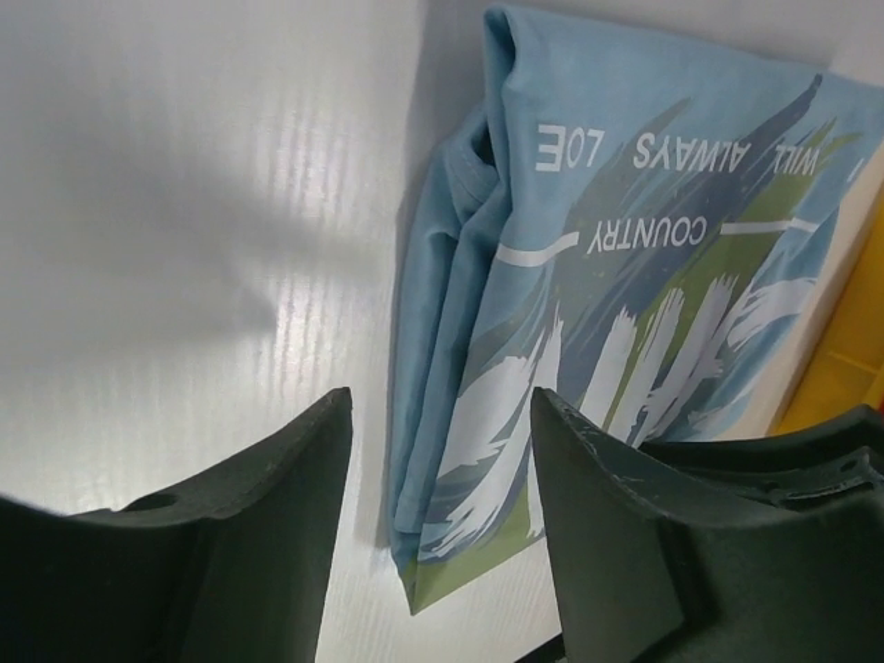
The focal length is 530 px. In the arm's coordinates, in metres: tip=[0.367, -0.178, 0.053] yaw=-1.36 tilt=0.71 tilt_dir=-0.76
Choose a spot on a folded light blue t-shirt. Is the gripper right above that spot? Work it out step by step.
Folded light blue t-shirt: pixel (622, 264)
Spot straight below the gripper: (373, 344)
Offset right in the picture ≈ 0.100 m
Offset up in the picture ≈ 0.010 m
Picture right, in the arm's axes = (cos(yaw), sin(yaw)) = (cos(-1.36), sin(-1.36)) = (0.209, -0.978)
Picture up, in the arm's axes = (-sin(yaw), cos(yaw)) = (0.978, 0.209)
Move = offset right * picture right + offset up * picture up = 0.100 * (0.209, -0.978) + 0.010 * (0.978, 0.209) = (0.031, -0.096) m
Goal = tip + move = (0.367, -0.178) + (0.031, -0.096) = (0.398, -0.274) m
Length of the move = sqrt(0.031^2 + (-0.096)^2) = 0.101 m
Lined up (within 0.02 m)? 0.101 >= 0.02, so no
